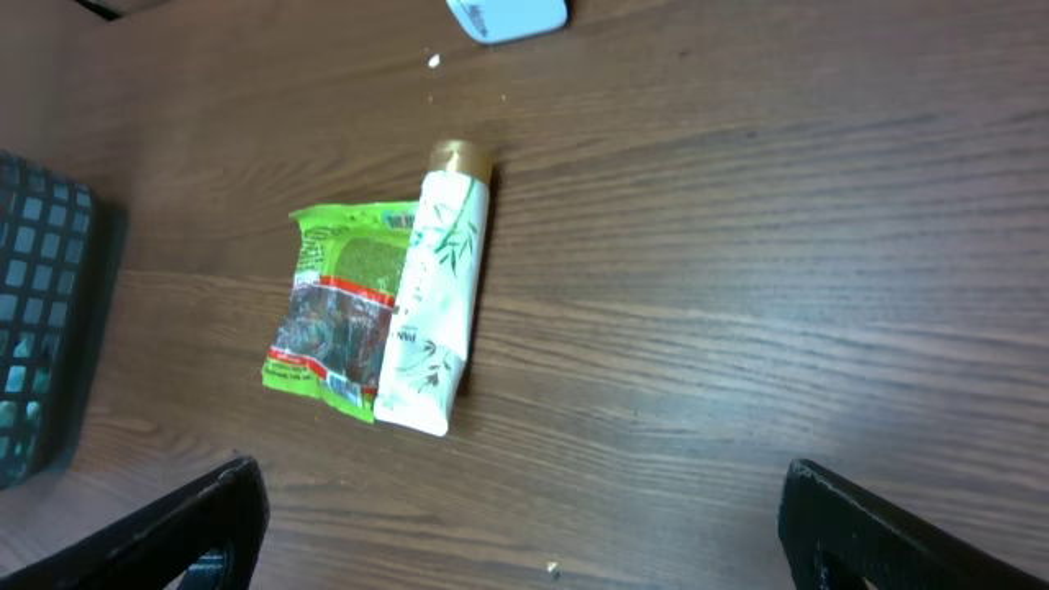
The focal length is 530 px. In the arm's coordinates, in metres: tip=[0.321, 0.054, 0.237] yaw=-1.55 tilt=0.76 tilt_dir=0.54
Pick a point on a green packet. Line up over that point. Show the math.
Green packet: at (322, 366)
Where the gripper would land: (701, 432)
Error right in the picture ≈ -0.288 m
Error up in the picture ≈ 0.046 m
Picture right, in the arm's axes = (cos(yaw), sin(yaw)) = (cos(-1.55), sin(-1.55)) = (0.021, -1.000)
Picture up, in the arm's axes = (-sin(yaw), cos(yaw)) = (1.000, 0.021)
Move = error right * picture right + error up * picture up = -0.288 * (0.021, -1.000) + 0.046 * (1.000, 0.021) = (0.040, 0.289) m
New position = tip + move = (0.321, 0.054) + (0.040, 0.289) = (0.361, 0.343) m
Distance to move = sqrt(0.040^2 + 0.289^2) = 0.292 m
Lined up before moving (within 0.02 m)? 0.292 >= 0.02, so no
